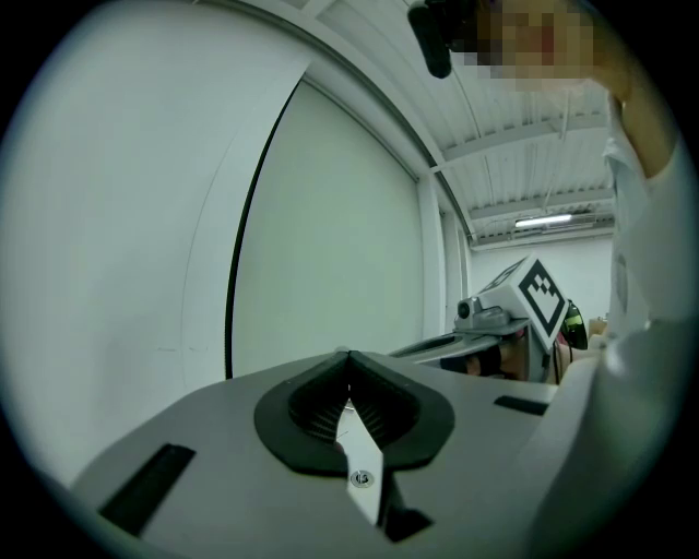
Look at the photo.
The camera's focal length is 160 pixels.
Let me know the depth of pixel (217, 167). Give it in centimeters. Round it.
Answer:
30 cm
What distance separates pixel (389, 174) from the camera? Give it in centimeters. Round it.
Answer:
126 cm
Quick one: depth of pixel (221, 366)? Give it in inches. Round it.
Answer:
11 in
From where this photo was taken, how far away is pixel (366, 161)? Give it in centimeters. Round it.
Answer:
103 cm
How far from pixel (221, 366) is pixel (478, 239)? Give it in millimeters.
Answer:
5383 mm
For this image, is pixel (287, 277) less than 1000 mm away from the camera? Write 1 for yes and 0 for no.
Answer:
1
